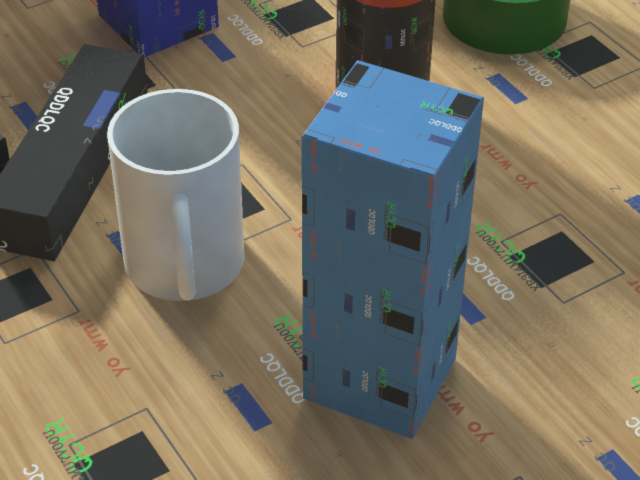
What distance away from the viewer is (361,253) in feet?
2.506

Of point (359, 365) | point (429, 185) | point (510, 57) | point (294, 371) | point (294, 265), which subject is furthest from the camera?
point (510, 57)

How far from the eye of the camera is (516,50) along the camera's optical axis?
1110mm

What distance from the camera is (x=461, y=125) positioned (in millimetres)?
732

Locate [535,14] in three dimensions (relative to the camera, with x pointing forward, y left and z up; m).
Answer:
(1.089, -0.161, 0.169)

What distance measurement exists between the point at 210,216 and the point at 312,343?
0.110 metres

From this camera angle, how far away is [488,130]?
3.441 feet

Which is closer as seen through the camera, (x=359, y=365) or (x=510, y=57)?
(x=359, y=365)

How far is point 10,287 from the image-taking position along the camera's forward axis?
936 millimetres

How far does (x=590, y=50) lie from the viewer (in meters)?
1.116

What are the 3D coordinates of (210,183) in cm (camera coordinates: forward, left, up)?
(86.8, 6.5, 3.4)

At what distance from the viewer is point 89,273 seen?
946mm

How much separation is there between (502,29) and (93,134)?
32.4cm

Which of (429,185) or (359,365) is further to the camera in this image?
(359,365)

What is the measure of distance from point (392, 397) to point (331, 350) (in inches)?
1.75

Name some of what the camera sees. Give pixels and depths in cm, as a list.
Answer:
- box (66,151): 96.9 cm

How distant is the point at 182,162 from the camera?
3.108 ft

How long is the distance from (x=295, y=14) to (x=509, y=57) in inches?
6.79
